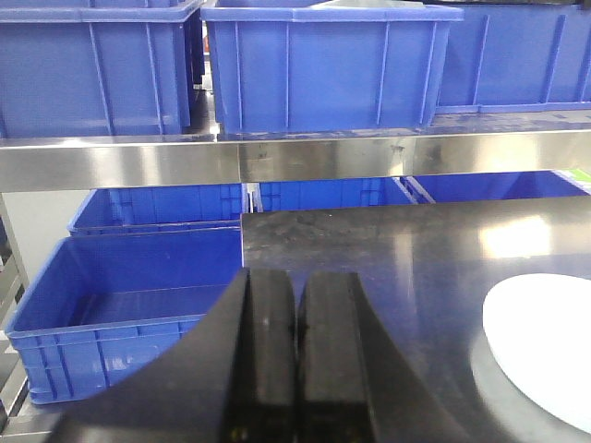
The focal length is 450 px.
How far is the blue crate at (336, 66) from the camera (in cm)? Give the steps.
Physical span: about 31.9 cm
Edges: (211, 66), (442, 66)
Apparent span = 442 - 211 = 231 px
Depth = focal length * physical span / apparent span = 450 * 31.9 / 231 = 62.1 cm
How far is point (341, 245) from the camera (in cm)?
55.0
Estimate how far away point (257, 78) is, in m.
0.616
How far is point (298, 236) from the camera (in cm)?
56.8
